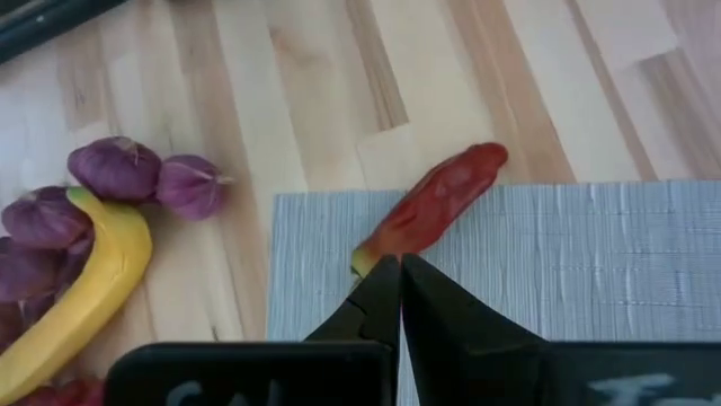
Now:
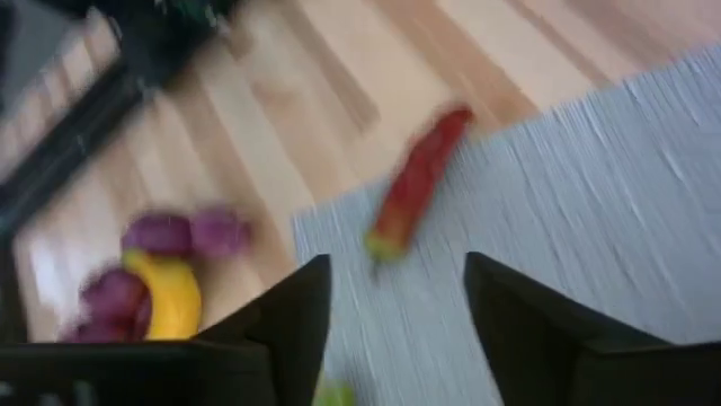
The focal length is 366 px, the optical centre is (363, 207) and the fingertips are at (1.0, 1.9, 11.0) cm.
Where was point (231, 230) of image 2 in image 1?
[206, 193]
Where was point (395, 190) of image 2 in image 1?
[400, 212]
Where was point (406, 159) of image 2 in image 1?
[422, 182]
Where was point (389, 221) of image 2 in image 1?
[383, 244]
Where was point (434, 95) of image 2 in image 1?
[473, 118]
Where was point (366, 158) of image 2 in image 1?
[379, 161]
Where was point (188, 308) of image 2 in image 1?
[136, 256]
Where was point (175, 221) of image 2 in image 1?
[143, 161]
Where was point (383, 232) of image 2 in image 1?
[373, 254]
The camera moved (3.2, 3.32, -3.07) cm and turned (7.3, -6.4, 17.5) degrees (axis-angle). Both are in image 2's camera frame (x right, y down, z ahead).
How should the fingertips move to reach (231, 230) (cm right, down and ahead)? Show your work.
Same point in image 1: (206, 193)
Lens distortion: small
Without the rotation = (206, 193) rotated by (-7.3, 6.4, -17.5) degrees = (260, 279)
Shift in y = 279 - 230 = 49 px
Pixels from centre = 279 - 207 = 72 px
Depth = (focal length × move down - pixels from centre × move ahead) / shift = (366 × 3.32 - 72 × (-3.07)) / 49 = (1215.12 - (-221.04)) / 49 = 1436.16 / 49 = 29.3 cm
Right of the camera = (x - centre x) × depth / focal length = (231 - 363) × 29.3 / 366 = -10.6 cm
Down from the camera = (y - centre y) × depth / focal length = (230 - 207) × 29.3 / 366 = 1.8 cm
From the fingertips = (right, down, depth) - fingertips = (-10.6, 1.8, 29.3) - (1.0, 1.9, 11.0) = (-11.6, -0.1, 18.3) cm
Between the fingers? no
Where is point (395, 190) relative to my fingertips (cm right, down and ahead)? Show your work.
Same point in image 1: (400, 212)
Lens distortion: small
Without the rotation = (400, 212) rotated by (-7.3, 6.4, -17.5) degrees = (449, 241)
Shift in x = 449 - 395 = 54 px
Pixels from centre = 449 - 363 = 86 px
Depth = (focal length × move right - pixels from centre × move ahead) / shift = (366 × 3.2 - 86 × (-3.07)) / 54 = (1171.2 - (-264.02)) / 54 = 1435.22 / 54 = 26.6 cm
Right of the camera = (x - centre x) × depth / focal length = (395 - 363) × 26.6 / 366 = 2.3 cm
Down from the camera = (y - centre y) × depth / focal length = (190 - 207) × 26.6 / 366 = -1.2 cm
From the fingertips = (right, down, depth) - fingertips = (2.3, -1.2, 26.6) - (1.0, 1.9, 11.0) = (1.3, -3.1, 15.6) cm
Between the fingers? no
